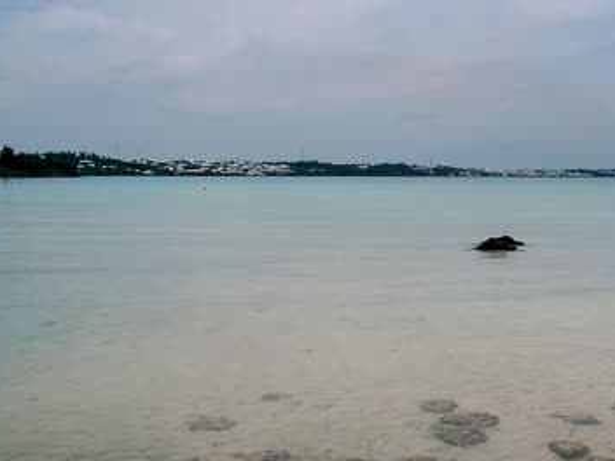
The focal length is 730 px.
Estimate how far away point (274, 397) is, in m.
9.023
